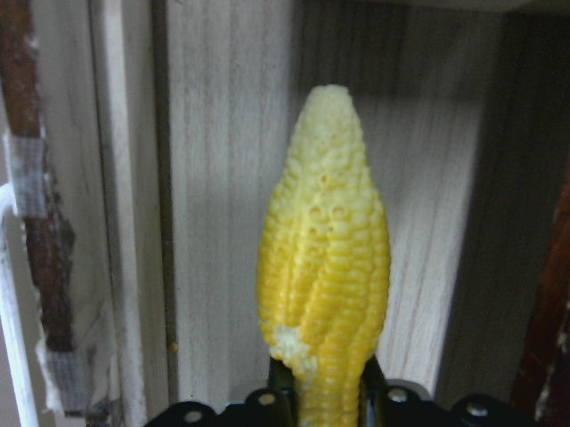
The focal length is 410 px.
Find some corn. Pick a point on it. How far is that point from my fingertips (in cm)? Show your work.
Where the fingertips would meet: at (319, 363), depth ~ 16.0 cm
Corn: at (324, 266), depth ~ 11.6 cm
Ahead = object depth - fingertip depth = 11.6 - 16.0 = -4.4 cm
Right of the fingertips ~ -0.2 cm
Down from the fingertips ~ -4.3 cm
Distance = sqrt(ahead**2 + right**2 + down**2) = sqrt((-4.4)**2 + (-0.2)**2 + (-4.3)**2) = 6.2 cm
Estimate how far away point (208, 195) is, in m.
0.179
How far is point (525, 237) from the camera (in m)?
0.193
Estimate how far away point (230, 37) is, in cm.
16.0
